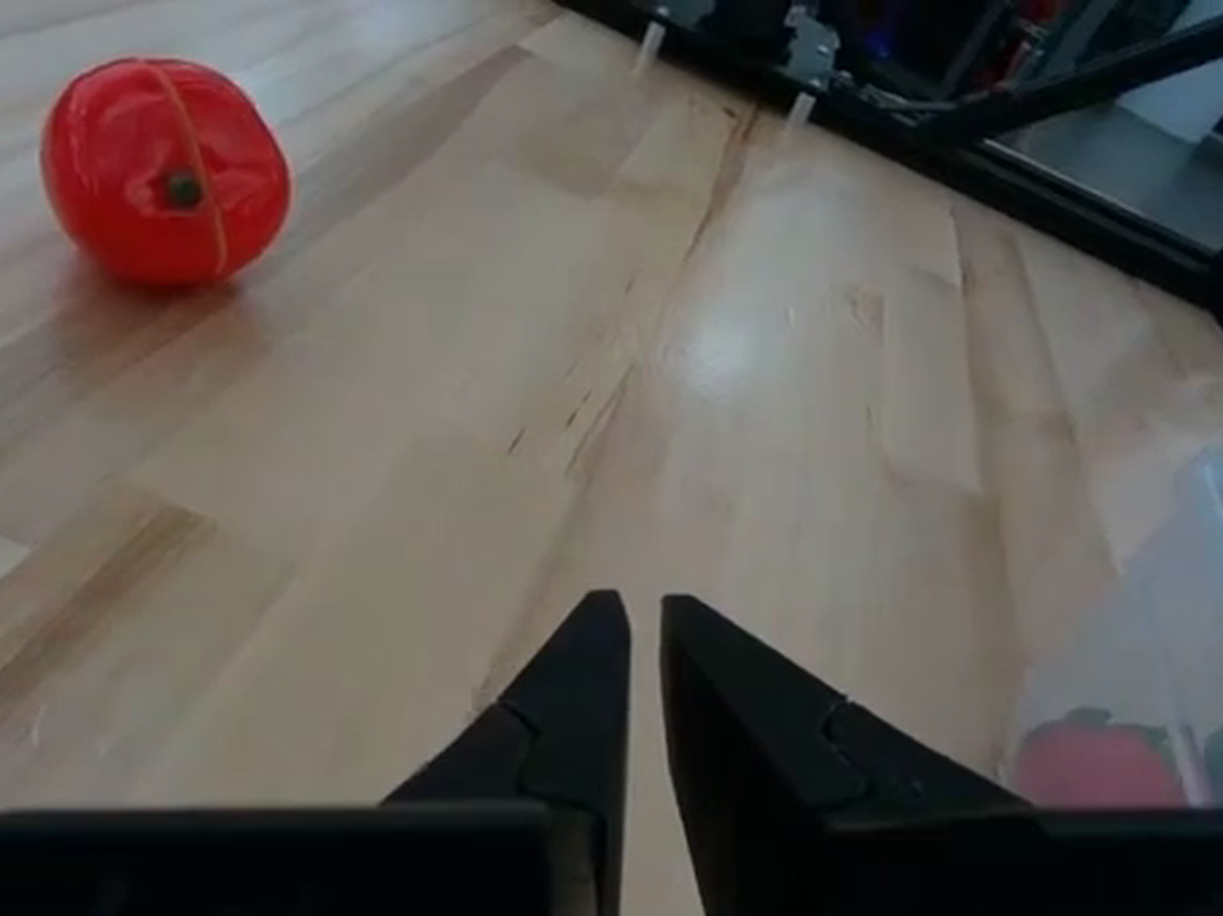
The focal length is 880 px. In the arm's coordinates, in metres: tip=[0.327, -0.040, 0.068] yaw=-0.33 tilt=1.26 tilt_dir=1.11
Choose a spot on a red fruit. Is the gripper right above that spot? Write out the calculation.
Red fruit: at (1086, 766)
Spot straight below the gripper: (466, 907)
Error right in the picture ≈ 0.122 m
Error up in the picture ≈ 0.033 m
Picture right, in the arm's axes = (cos(yaw), sin(yaw)) = (cos(-0.33), sin(-0.33)) = (0.946, -0.324)
Picture up, in the arm's axes = (-sin(yaw), cos(yaw)) = (0.324, 0.946)
Move = error right × picture right + error up × picture up = 0.122 × (0.946, -0.324) + 0.033 × (0.324, 0.946) = (0.126, -0.008) m
New position = tip + move = (0.327, -0.040) + (0.126, -0.008) = (0.453, -0.048) m
Distance to move = √(0.126² + (-0.008)²) = 0.126 m
Lined up (within 0.02 m)? 0.126 ≥ 0.02, so no
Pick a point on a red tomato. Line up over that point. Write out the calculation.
Red tomato: at (165, 165)
Spot straight below the gripper: (466, 907)
Error right in the picture ≈ -0.105 m
Error up in the picture ≈ 0.143 m
Picture right, in the arm's axes = (cos(yaw), sin(yaw)) = (cos(-0.33), sin(-0.33)) = (0.946, -0.324)
Picture up, in the arm's axes = (-sin(yaw), cos(yaw)) = (0.324, 0.946)
Move = error right × picture right + error up × picture up = -0.105 × (0.946, -0.324) + 0.143 × (0.324, 0.946) = (-0.053, 0.169) m
New position = tip + move = (0.327, -0.040) + (-0.053, 0.169) = (0.274, 0.129) m
Distance to move = √((-0.053)² + 0.169²) = 0.177 m
Lined up before moving (within 0.02 m)? 0.177 ≥ 0.02, so no
